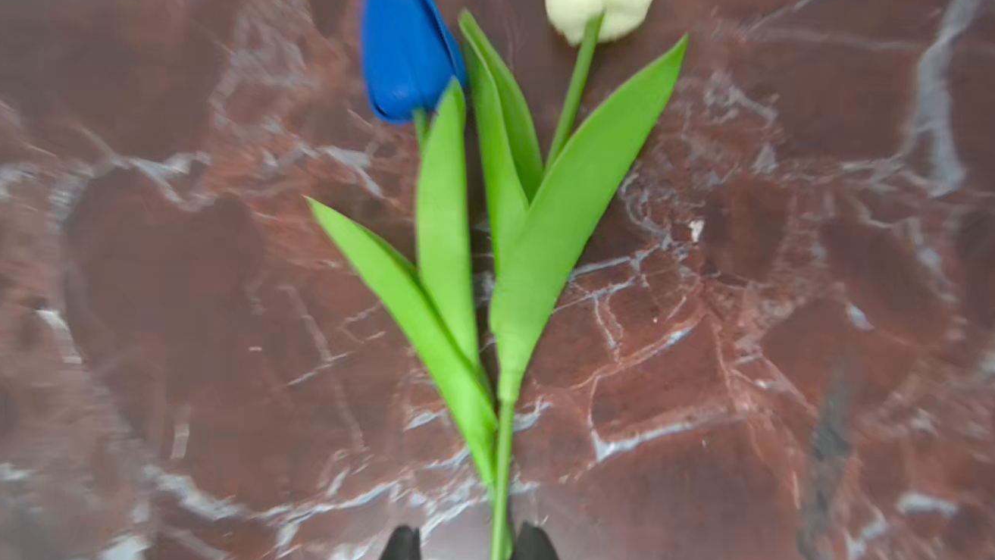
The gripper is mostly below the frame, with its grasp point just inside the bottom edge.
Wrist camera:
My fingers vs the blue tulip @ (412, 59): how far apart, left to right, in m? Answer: Looks like 0.013 m to the left.
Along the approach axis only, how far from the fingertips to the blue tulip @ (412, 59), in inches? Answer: The blue tulip @ (412, 59) is 4.2 in ahead.
